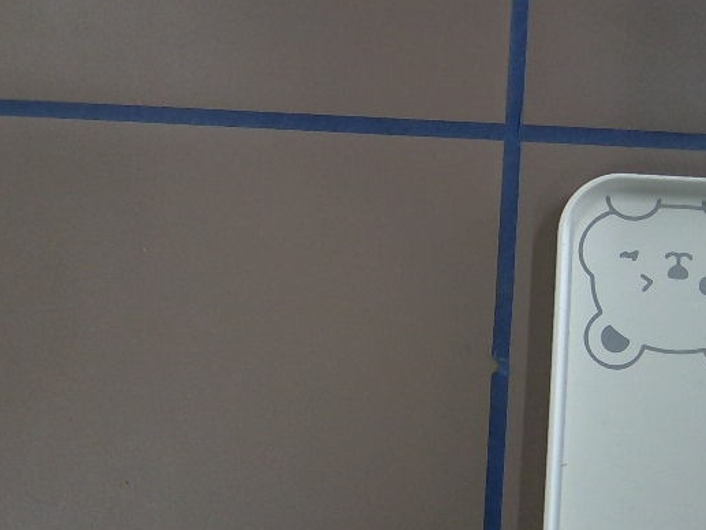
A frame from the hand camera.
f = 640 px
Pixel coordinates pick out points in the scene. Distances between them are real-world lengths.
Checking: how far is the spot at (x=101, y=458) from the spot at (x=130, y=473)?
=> about 0.019 meters
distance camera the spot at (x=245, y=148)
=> about 0.380 meters
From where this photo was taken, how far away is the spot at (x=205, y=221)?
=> about 0.381 meters
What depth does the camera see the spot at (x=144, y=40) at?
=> about 0.386 meters
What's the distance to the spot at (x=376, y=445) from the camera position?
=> about 0.370 meters
